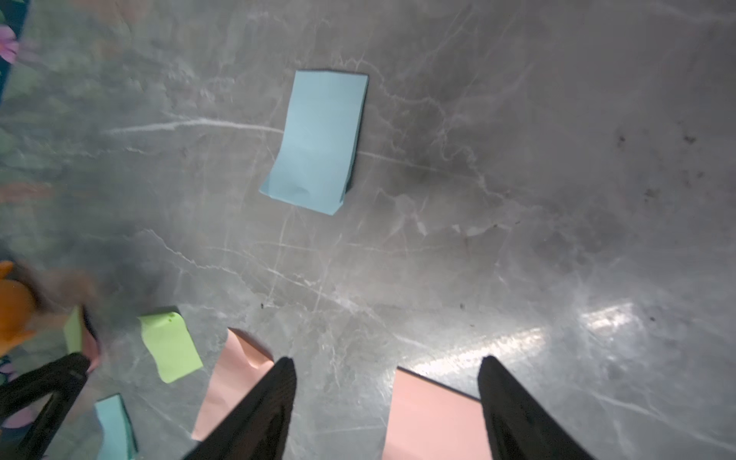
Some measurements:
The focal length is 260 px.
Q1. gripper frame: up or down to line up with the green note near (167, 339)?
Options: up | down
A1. down

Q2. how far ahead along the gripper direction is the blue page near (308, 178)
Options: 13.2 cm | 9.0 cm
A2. 9.0 cm

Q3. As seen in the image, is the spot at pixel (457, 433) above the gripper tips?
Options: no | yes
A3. no

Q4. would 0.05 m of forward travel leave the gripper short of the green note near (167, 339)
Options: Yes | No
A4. Yes

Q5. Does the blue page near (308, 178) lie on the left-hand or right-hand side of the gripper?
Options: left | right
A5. left

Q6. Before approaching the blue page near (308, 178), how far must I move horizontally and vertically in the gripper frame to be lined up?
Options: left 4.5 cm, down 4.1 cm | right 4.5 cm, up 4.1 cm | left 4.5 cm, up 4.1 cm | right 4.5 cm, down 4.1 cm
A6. left 4.5 cm, up 4.1 cm

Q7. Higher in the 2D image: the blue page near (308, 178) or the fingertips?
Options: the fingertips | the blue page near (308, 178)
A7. the blue page near (308, 178)

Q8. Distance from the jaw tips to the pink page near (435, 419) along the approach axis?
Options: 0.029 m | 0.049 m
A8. 0.029 m

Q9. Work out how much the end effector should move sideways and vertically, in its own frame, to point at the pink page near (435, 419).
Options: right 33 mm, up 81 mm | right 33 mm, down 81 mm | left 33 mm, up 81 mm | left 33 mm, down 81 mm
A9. right 33 mm, down 81 mm

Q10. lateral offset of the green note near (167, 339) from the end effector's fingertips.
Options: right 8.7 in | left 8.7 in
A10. left 8.7 in

